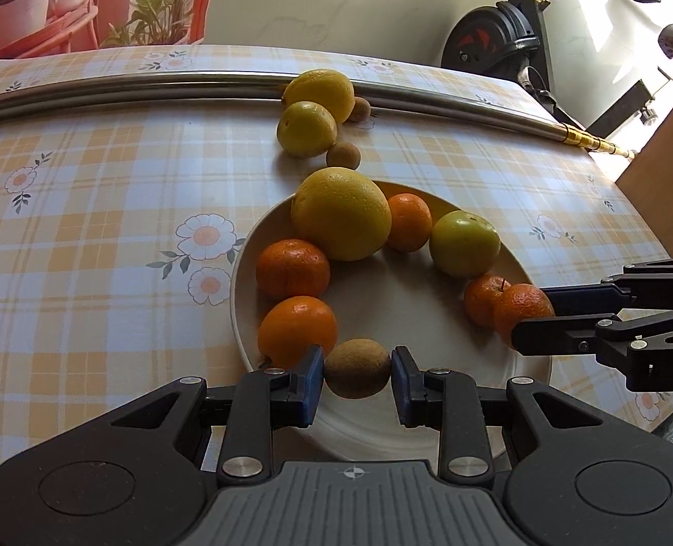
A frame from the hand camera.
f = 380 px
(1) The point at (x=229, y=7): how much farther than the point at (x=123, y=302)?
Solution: Roughly 34.7 inches farther from the camera.
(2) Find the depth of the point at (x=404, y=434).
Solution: Depth: 7.2 inches.
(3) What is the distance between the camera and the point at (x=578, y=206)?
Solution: It's 14.9 inches away.
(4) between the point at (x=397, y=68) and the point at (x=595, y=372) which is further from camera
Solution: The farther one is the point at (x=397, y=68).
